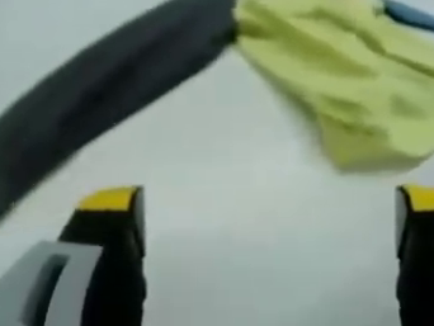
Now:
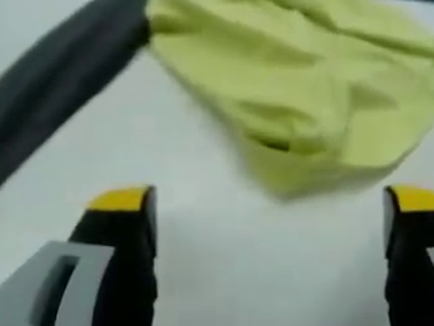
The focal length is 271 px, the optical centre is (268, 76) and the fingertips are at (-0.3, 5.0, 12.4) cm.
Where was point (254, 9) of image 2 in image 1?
[320, 26]
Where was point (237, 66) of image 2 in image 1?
[310, 70]
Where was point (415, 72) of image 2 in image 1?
out of view
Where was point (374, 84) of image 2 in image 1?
[411, 98]
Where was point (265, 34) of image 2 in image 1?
[333, 48]
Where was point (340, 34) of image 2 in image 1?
[386, 57]
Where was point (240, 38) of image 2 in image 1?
[311, 48]
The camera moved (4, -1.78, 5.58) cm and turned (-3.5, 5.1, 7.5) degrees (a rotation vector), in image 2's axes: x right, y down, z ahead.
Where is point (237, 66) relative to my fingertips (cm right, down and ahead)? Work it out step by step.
Same point in image 1: (310, 70)
Lens distortion: small
With the camera's turn undone = (310, 70) rotated by (3.5, -5.1, -7.5) degrees = (284, 50)
Shift in x = 284 - 237 = 47 px
Pixels from centre = 284 - 268 = 16 px
Depth = (focal length · move right - pixels from centre · move ahead) / shift = (271 · 4 - 16 · 5.58) / 47 = (1084 - 89.28) / 47 = 994.72 / 47 = 21.2 cm
Right of the camera = (x - centre x) · depth / focal length = (237 - 268) · 21.2 / 271 = -2.4 cm
Down from the camera = (y - centre y) · depth / focal length = (66 - 76) · 21.2 / 271 = -0.8 cm
From the fingertips = (right, down, depth) - fingertips = (-2.4, -0.8, 21.2) - (-0.3, 5.0, 12.4) = (-2.1, -5.8, 8.8) cm
Between the fingers? no
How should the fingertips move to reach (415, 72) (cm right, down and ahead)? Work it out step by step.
Same point in image 1: out of view, so can't triangulate
Estimated depth ≈ 23.6 cm
Right of the camera ≈ 14.4 cm
Down from the camera ≈ -0.3 cm
From the fingertips = (right, down, depth) - fingertips = (14.4, -0.3, 23.6) - (-0.3, 5.0, 12.4) = (14.7, -5.3, 11.2) cm
Between the fingers? no
